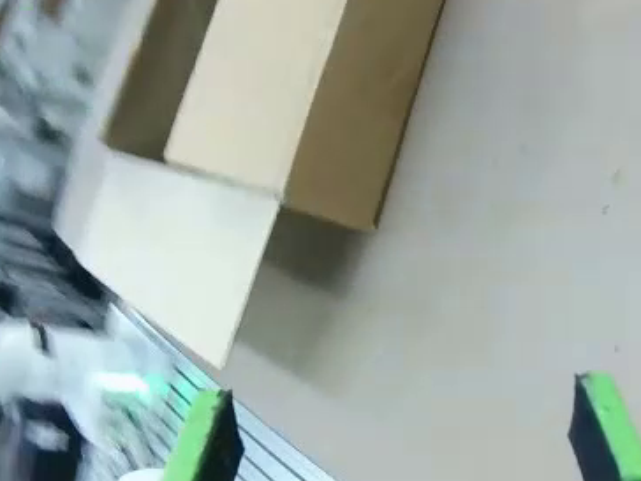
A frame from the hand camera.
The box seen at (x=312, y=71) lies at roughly 45 centimetres from the camera.
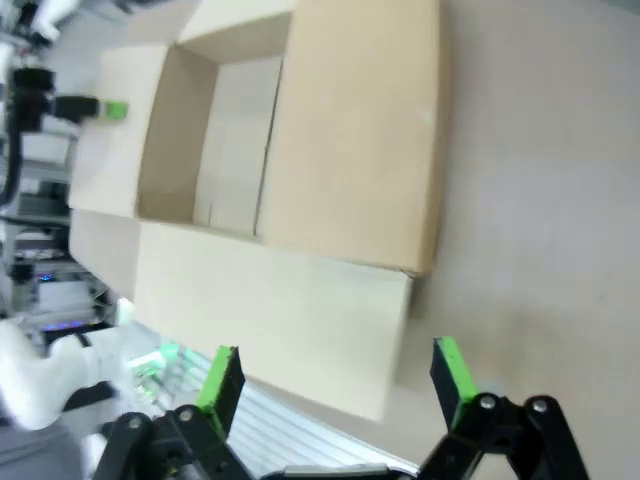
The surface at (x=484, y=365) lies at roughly 34 centimetres from the camera.
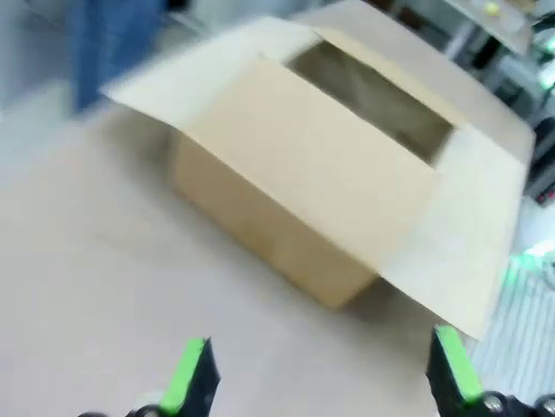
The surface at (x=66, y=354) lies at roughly 33 centimetres from the camera.
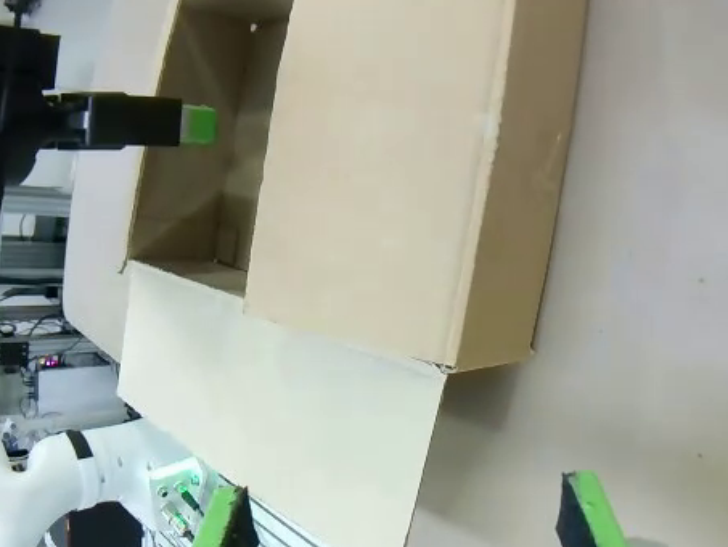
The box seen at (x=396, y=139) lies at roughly 28 centimetres from the camera.
